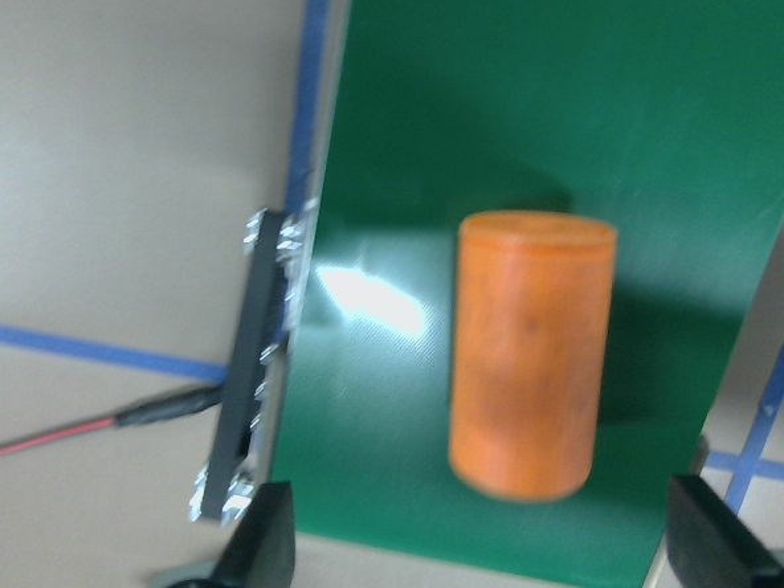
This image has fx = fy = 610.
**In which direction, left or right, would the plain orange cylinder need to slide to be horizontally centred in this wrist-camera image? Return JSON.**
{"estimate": "left"}

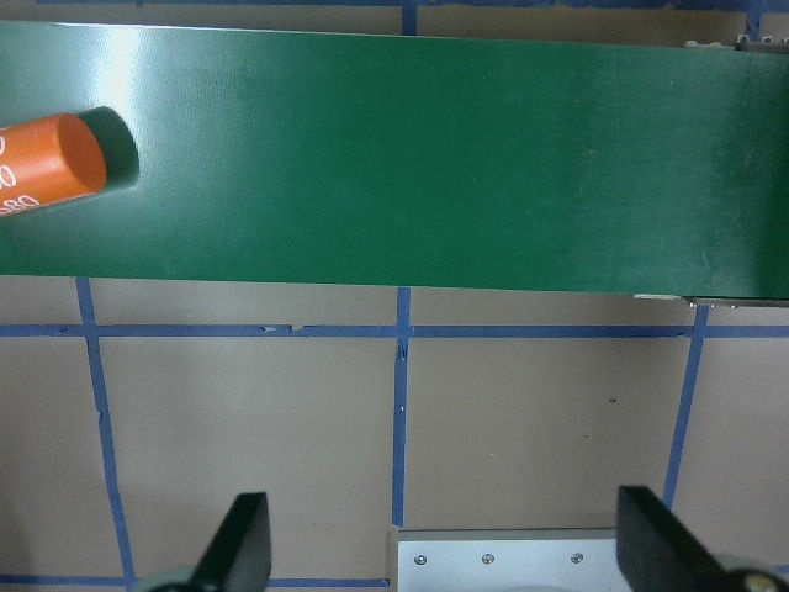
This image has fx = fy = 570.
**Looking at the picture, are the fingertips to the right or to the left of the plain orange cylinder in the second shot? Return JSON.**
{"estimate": "right"}

